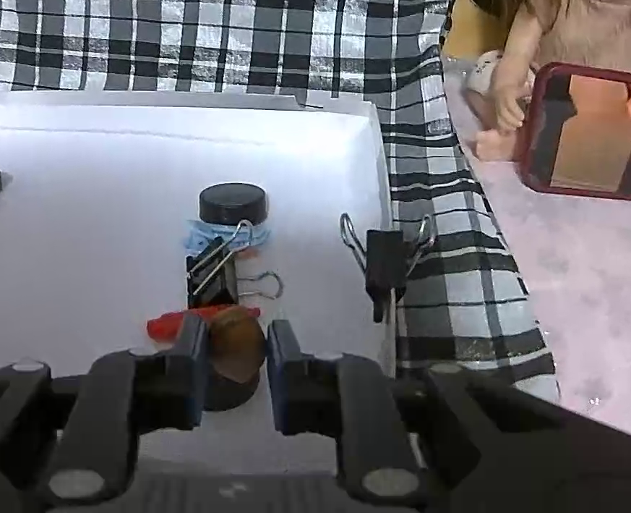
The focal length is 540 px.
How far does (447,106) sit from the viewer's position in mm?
355

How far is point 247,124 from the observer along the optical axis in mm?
320

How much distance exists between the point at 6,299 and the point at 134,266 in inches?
2.51

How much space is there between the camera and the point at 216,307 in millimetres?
214

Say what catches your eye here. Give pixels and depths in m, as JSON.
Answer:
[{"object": "phone", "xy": [629, 132], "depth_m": 0.292}, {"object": "black binder clip", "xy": [212, 277], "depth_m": 0.222}]

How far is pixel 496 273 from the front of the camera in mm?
245

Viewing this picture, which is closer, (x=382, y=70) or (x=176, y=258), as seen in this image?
(x=176, y=258)

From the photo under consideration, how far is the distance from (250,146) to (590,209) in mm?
217

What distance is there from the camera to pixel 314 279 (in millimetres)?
241

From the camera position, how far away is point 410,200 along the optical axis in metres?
0.298

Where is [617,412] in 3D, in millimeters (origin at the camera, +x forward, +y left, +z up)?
(198, -131, -69)

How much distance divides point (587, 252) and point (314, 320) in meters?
0.165

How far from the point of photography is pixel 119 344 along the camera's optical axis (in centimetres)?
20.9

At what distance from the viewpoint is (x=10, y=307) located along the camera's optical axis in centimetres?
21.6

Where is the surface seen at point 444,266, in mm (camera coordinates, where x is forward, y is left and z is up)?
(251, -61, -5)

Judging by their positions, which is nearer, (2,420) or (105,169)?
(2,420)

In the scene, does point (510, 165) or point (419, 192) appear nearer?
point (419, 192)

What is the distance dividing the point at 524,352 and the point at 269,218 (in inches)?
5.52
